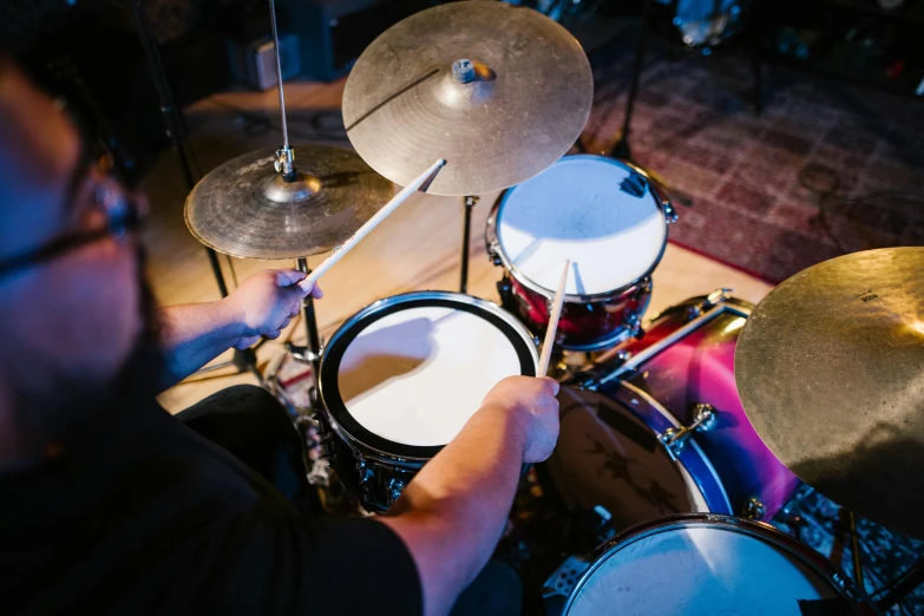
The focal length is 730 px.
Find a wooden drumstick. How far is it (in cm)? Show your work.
Position in the image: (369, 225)
Edges: (301, 287), (443, 159)
Span in the image = √((443 - 301)² + (287 - 159)²) = 191 px
True span ≈ 28.4 cm
Distance = focal length · true span / span in the image = 730 · 28.4 / 191 = 108.5 cm
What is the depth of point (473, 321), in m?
1.171
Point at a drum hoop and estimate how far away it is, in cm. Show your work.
Position in the image: (732, 525)
Edges: (604, 542), (850, 580)
Span in the image = √((850 - 604)² + (580 - 542)²) = 249 px
True span ≈ 32.5 cm
Distance = focal length · true span / span in the image = 730 · 32.5 / 249 = 95.3 cm
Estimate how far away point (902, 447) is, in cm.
82.7
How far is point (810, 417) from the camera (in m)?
0.874
